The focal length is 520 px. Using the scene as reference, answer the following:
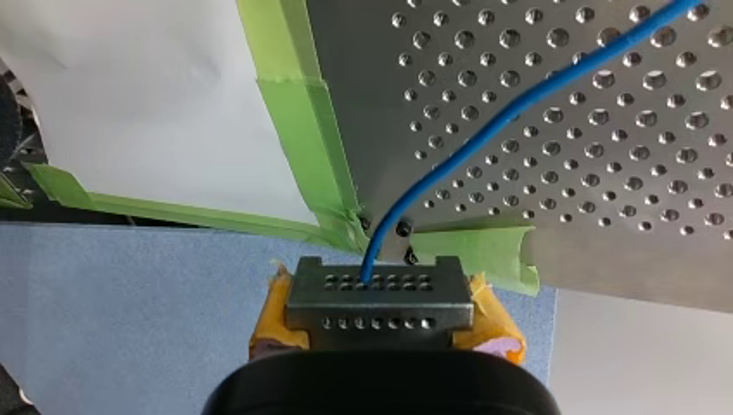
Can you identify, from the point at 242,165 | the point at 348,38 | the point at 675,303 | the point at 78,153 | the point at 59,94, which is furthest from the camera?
the point at 78,153

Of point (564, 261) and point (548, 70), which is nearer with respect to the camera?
point (548, 70)

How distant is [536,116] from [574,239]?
92 millimetres

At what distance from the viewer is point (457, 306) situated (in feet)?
0.369

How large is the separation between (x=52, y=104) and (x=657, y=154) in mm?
418

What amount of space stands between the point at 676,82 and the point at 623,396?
1.352 feet

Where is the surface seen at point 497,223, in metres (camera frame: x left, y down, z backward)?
(-0.080, 0.001, -0.323)

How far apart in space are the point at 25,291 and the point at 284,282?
1.771 ft

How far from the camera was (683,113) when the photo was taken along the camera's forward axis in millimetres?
231

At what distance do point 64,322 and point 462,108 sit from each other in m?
0.503

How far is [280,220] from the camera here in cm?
41.0

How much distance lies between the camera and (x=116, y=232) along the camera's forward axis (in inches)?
18.80

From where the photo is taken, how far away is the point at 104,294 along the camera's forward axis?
525mm

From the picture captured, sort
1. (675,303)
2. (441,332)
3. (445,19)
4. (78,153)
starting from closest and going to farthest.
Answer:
1. (441,332)
2. (445,19)
3. (675,303)
4. (78,153)

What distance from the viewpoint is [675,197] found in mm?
266

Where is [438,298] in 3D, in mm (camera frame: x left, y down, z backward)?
(-15, 17, -114)

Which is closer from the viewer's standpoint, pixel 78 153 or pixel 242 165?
pixel 242 165

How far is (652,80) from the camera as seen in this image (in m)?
0.228

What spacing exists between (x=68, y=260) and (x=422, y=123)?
0.402 m

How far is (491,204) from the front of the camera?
0.312 meters

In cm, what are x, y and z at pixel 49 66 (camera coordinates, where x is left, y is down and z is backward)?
(22.8, -11.1, -37.2)

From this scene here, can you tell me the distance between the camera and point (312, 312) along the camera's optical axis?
4.46 inches
